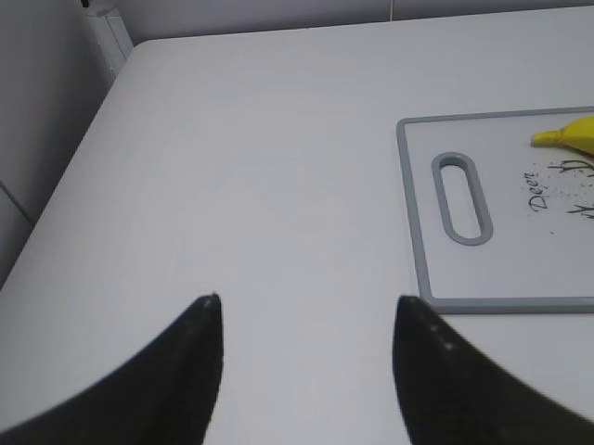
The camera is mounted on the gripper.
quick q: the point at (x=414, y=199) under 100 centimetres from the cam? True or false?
true
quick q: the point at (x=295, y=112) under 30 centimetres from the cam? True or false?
false
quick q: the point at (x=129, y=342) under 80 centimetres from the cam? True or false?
true
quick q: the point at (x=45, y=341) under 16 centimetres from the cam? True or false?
false
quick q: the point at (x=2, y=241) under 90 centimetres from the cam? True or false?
true
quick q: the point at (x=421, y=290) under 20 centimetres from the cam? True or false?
false
